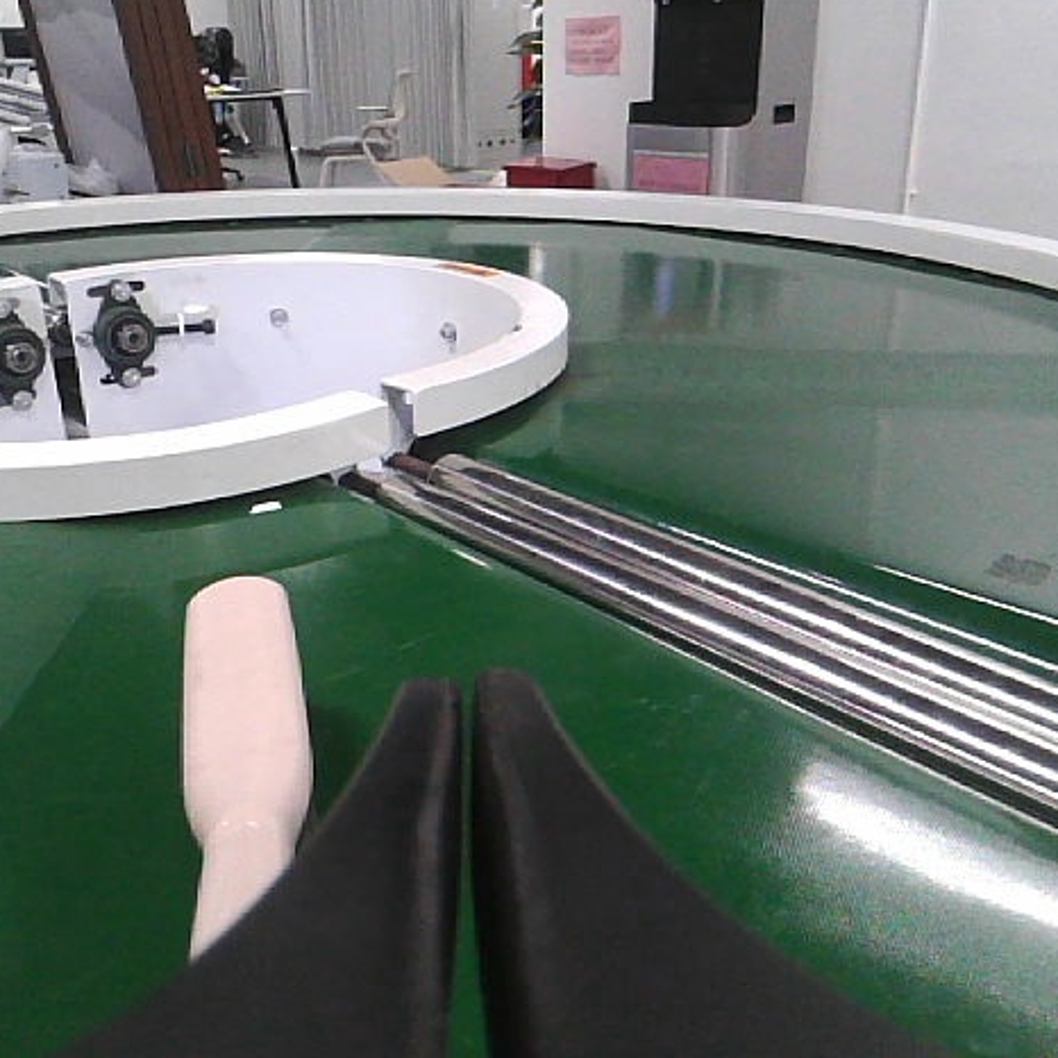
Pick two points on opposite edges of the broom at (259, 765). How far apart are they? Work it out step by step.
Actual size: about 3.9 cm
Endpoints: (183, 770), (312, 762)
Size in the image = sqrt((312 - 183)^2 + (770 - 762)^2) = 129 px
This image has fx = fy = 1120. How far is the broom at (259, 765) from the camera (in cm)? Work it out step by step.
Distance from the camera = focal length * actual size / size in the image = 1120 * 3.9 / 129 = 33.9 cm
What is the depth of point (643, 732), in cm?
42.7
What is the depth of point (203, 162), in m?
2.087
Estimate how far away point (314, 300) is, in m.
1.156
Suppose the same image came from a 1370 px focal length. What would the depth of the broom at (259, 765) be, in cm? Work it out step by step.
Distance from the camera = focal length * actual size / size in the image = 1370 * 3.9 / 129 = 41.4 cm
